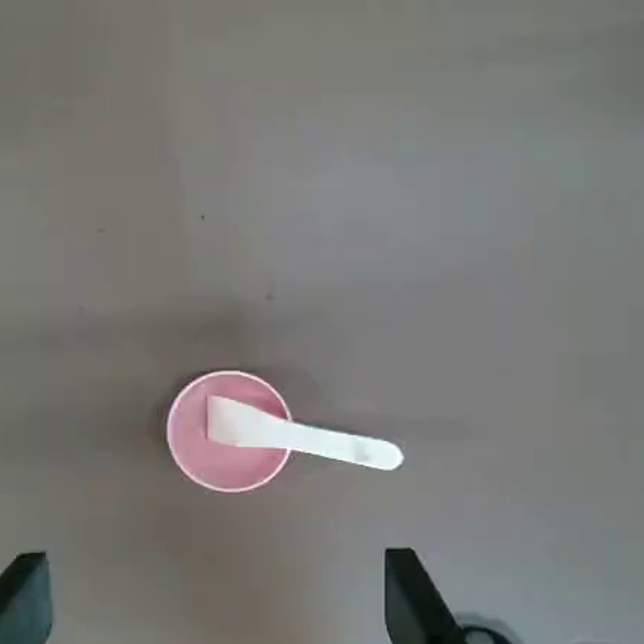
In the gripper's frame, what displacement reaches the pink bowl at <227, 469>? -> 0.019 m left, 0.107 m down, 0.402 m forward
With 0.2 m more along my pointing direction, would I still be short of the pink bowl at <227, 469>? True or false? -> true
